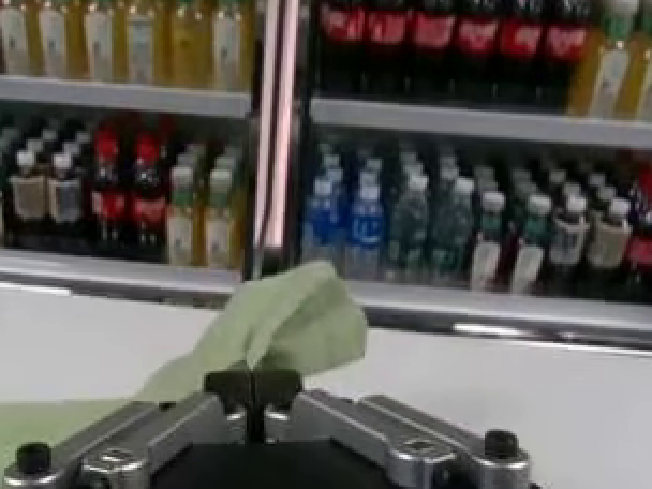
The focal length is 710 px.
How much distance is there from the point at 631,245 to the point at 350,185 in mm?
504

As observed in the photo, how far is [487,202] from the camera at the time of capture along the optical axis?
49.58 inches

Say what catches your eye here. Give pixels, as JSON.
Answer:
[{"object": "green shirt", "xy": [273, 327]}]

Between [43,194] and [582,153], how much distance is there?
1.035 m

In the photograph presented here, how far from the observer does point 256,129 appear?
1131 mm

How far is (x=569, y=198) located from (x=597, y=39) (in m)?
0.270

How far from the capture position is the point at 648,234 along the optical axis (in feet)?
4.177

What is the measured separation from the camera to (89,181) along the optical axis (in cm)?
127.8

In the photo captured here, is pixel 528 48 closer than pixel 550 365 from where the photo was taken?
No

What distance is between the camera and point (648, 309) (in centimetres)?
127.7

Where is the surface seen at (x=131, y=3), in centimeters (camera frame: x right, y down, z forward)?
(-32.0, -39.4, 115.5)

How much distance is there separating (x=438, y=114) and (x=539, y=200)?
0.249 metres

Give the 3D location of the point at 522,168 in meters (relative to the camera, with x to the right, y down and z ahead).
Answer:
(0.374, -0.145, 1.411)

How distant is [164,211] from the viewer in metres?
1.288

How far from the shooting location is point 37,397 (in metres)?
0.345

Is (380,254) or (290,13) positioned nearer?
(290,13)

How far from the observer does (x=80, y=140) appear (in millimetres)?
1335

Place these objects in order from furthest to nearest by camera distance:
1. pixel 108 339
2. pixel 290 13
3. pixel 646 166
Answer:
pixel 646 166
pixel 290 13
pixel 108 339
